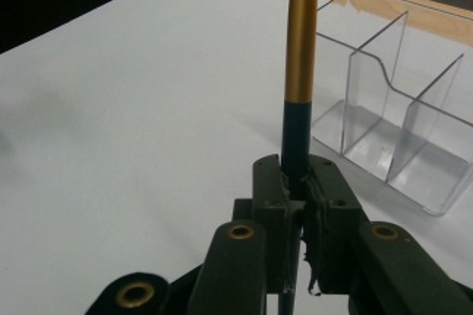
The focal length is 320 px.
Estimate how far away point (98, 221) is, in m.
0.255
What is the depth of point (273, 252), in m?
0.078
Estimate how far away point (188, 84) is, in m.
0.346
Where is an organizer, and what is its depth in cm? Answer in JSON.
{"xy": [404, 75], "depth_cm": 23.4}
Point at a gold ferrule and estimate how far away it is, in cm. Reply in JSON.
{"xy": [306, 21], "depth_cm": 8.0}
